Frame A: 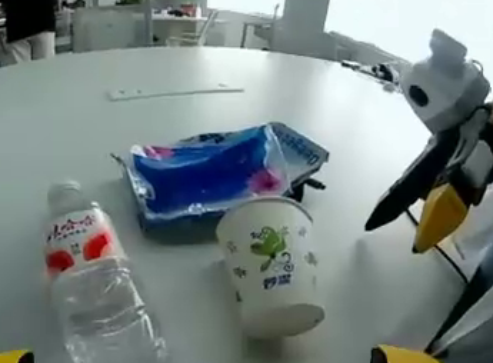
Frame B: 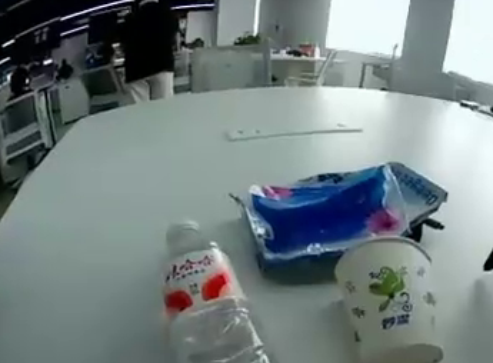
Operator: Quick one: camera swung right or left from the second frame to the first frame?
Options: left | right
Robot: right
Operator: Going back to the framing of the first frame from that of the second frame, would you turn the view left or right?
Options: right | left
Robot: right
